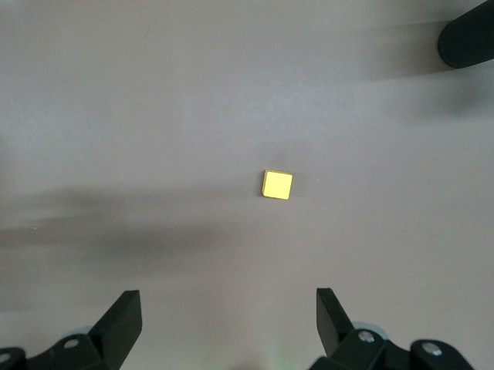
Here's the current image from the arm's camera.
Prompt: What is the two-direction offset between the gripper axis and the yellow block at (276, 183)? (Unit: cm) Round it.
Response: right: 7, then up: 1

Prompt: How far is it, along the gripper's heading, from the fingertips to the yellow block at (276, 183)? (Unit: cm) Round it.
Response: 43

